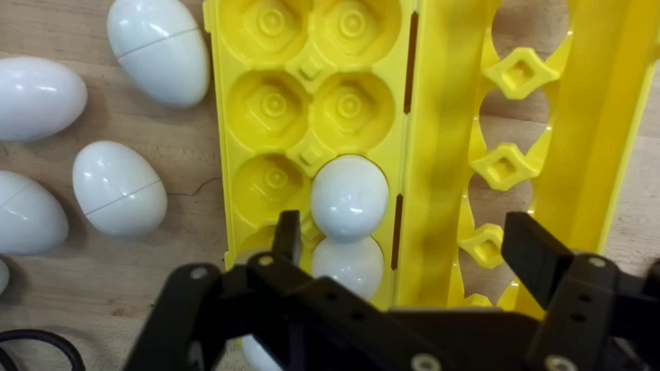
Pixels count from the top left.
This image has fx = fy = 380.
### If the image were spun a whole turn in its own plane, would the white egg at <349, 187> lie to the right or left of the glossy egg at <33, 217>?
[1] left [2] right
2

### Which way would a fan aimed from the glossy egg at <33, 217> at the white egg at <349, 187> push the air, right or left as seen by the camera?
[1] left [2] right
2

